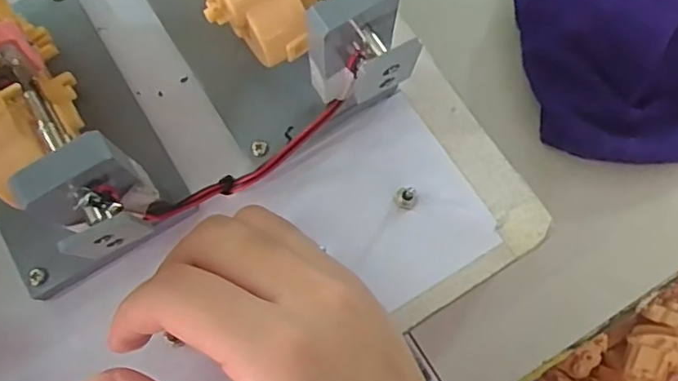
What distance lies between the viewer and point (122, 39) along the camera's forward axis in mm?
259

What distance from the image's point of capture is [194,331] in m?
0.18

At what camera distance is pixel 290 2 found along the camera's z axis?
0.20m

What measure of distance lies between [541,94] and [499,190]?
93 millimetres

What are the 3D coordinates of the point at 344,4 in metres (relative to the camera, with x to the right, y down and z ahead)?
(0.001, -0.054, 0.173)

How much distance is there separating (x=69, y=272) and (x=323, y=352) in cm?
11.4

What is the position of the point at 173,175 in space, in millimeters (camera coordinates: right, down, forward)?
(-66, -6, 239)

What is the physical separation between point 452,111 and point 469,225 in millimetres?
49

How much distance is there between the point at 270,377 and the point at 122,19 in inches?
6.91

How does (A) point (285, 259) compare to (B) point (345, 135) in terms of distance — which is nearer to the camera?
(A) point (285, 259)

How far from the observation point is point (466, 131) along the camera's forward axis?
0.834 ft

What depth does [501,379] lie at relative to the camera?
0.30 meters

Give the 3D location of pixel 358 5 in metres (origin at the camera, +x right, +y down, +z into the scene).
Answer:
(0.006, -0.054, 0.174)

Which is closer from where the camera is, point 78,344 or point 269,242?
point 269,242

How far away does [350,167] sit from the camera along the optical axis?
24.7 centimetres

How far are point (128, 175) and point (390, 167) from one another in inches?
4.22

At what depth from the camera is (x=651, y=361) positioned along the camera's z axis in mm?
793

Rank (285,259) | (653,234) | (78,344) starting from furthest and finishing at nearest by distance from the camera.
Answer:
(653,234) > (78,344) > (285,259)

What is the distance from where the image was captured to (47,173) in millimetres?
160

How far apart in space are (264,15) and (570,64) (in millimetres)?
175

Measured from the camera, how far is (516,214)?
0.803 feet

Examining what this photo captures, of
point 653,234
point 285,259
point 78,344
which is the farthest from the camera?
point 653,234
